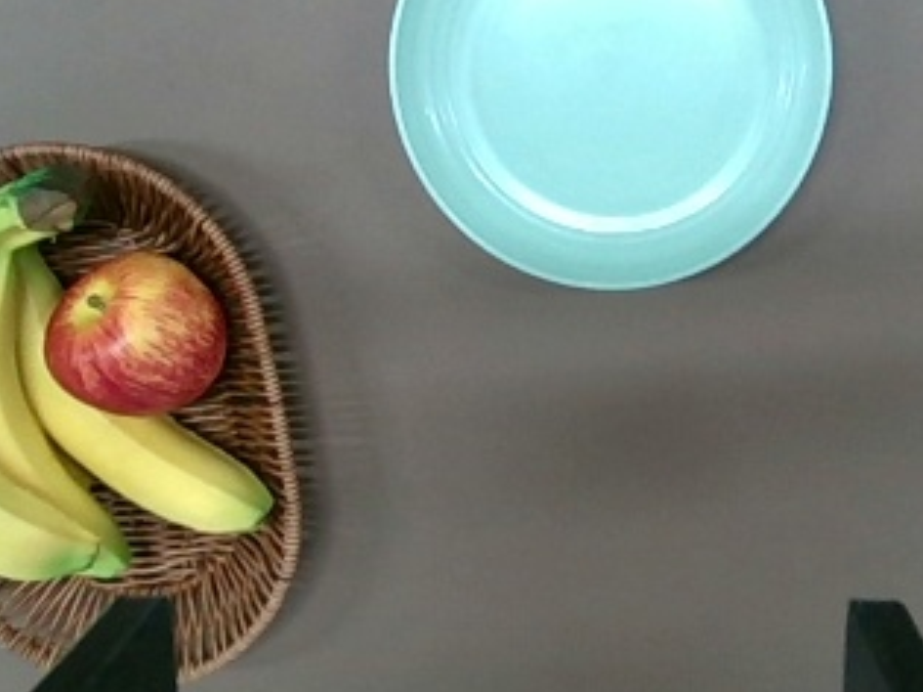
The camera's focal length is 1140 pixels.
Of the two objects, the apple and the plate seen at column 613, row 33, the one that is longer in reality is the plate.
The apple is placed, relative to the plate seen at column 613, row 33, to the left in this shot.
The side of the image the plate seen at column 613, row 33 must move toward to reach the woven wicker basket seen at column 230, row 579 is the left.
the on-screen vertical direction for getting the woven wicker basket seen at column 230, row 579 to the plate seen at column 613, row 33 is up
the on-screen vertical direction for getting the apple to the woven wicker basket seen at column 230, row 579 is down
